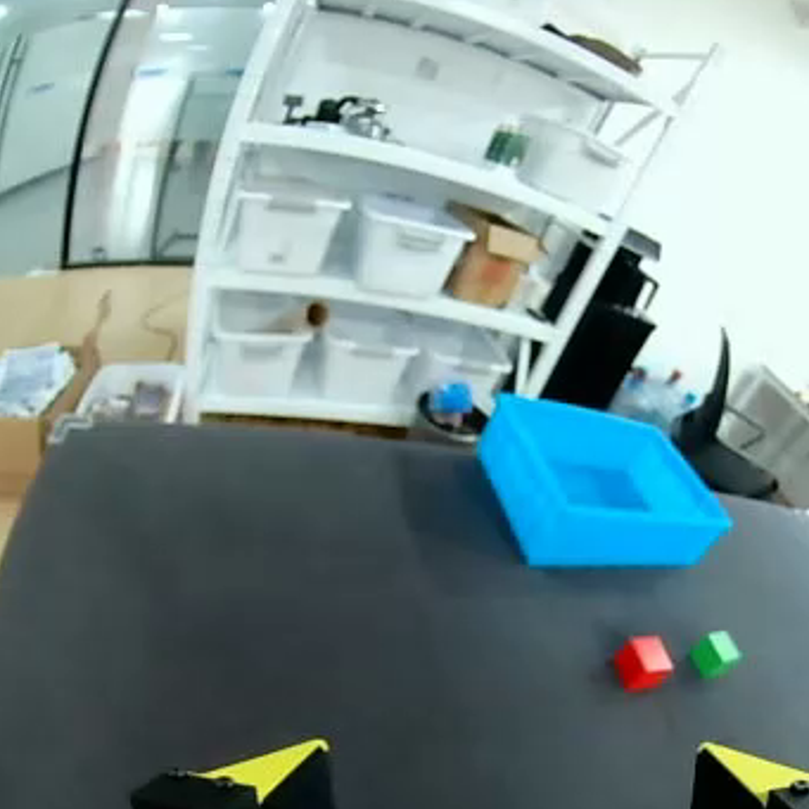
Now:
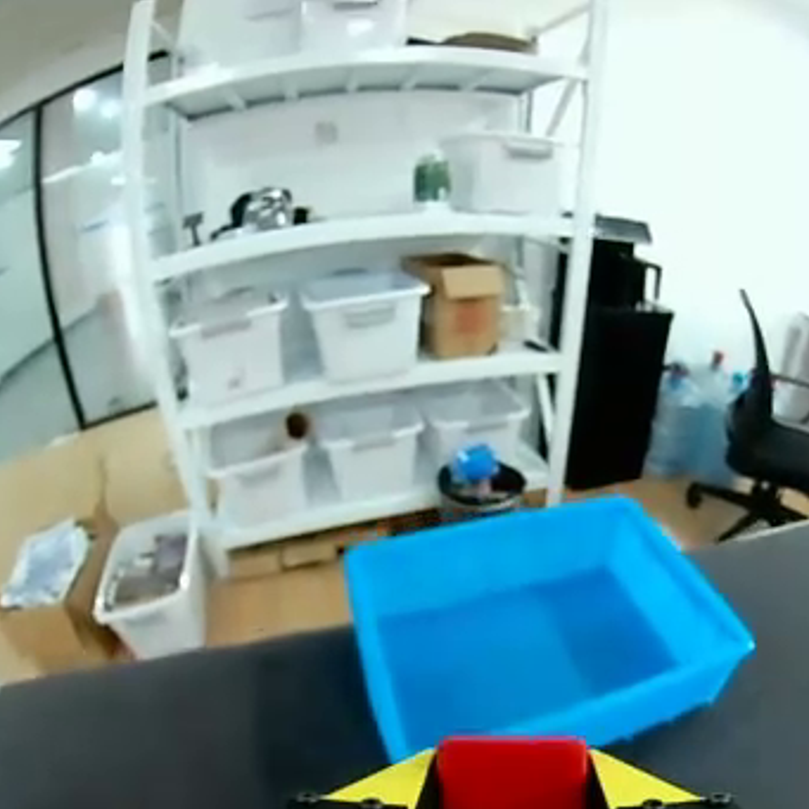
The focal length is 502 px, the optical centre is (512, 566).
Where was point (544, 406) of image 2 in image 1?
[520, 367]
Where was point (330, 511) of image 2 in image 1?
[308, 403]
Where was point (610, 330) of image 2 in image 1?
[599, 322]
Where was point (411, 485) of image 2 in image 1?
[388, 400]
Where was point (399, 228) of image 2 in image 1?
[468, 177]
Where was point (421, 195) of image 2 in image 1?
[494, 156]
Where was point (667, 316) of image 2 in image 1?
[649, 327]
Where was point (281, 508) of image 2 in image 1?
[265, 387]
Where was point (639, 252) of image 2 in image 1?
[644, 266]
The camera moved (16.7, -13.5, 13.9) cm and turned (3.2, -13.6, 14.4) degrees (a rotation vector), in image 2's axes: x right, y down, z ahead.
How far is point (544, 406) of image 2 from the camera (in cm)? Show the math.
Same point in image 1: (520, 367)
Lens distortion: too large to triangulate
Depth by eye ≈ 156.4 cm
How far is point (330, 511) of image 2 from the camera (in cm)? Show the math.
Same point in image 1: (308, 403)
Lens distortion: too large to triangulate
Depth by eye ≈ 141.5 cm
